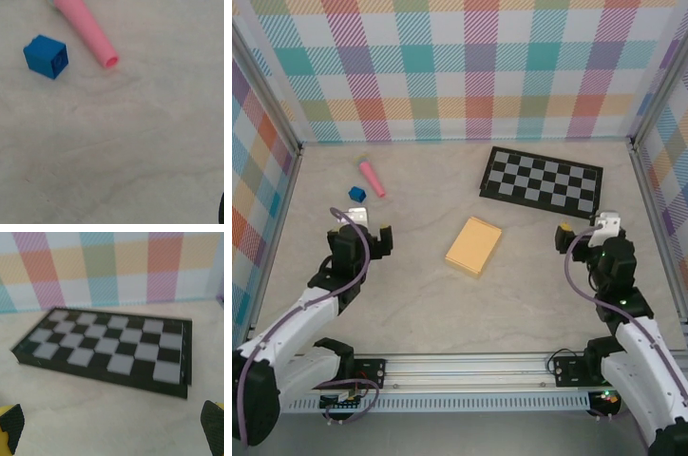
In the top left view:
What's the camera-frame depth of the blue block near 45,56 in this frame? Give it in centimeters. Somewhere near 28.6 centimeters.
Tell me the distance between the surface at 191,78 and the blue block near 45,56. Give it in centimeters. Roughly 16.8 centimeters in a straight line.
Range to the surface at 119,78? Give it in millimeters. The camera is 311 millimeters from the surface at 119,78.
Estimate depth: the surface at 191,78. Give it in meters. About 0.313 meters.
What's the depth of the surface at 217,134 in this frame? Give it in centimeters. 27.1 centimeters from the camera.
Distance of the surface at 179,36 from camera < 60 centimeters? Yes
